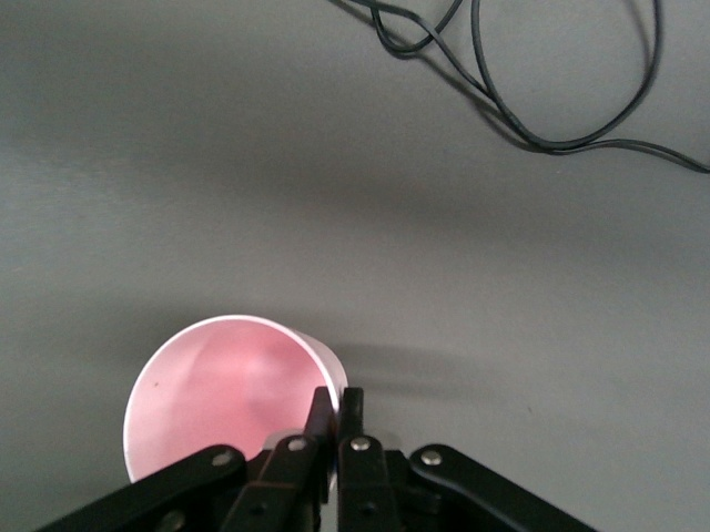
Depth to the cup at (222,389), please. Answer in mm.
191 mm
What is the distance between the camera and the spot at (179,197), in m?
0.257 m
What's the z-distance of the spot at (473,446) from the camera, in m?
0.269 m
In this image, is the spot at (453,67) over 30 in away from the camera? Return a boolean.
false
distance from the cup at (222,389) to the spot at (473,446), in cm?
16.5 cm
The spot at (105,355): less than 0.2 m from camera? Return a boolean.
false
